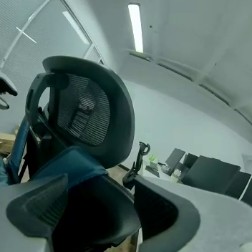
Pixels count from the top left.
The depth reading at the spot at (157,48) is eight feet.
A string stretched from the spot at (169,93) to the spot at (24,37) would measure eleven feet.
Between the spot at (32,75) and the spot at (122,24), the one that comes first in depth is the spot at (32,75).
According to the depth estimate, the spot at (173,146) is nine feet from the camera.
